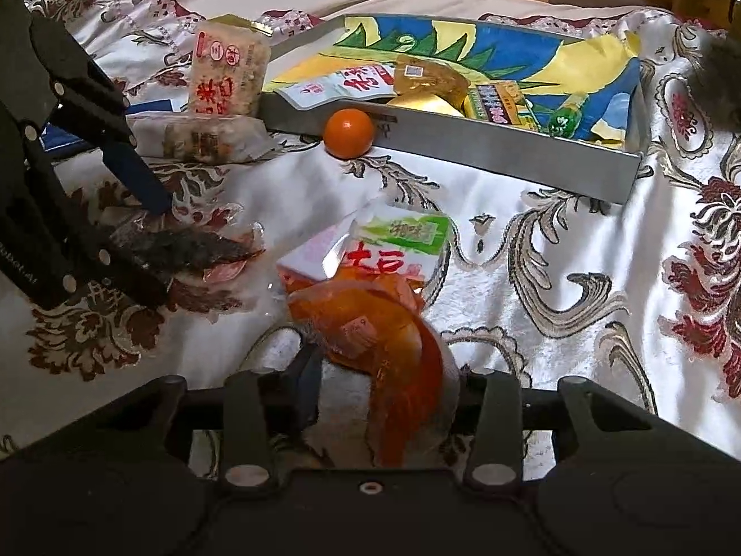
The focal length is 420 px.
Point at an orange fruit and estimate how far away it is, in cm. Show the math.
Pixel: (348, 133)
Endpoints: (322, 134), (375, 134)
Size in pixels = 375 - 322 = 53 px
True size: about 3.4 cm
Distance from the camera = focal length * true size / size in pixels = 420 * 3.4 / 53 = 26.9 cm
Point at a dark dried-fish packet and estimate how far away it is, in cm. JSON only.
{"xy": [186, 252], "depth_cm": 21.0}
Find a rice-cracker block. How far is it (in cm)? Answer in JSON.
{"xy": [228, 74], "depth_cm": 28.4}
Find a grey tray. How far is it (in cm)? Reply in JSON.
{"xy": [480, 152], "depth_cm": 24.8}
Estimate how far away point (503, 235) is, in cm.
21.7
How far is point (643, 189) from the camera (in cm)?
23.2
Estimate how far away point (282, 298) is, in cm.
19.5
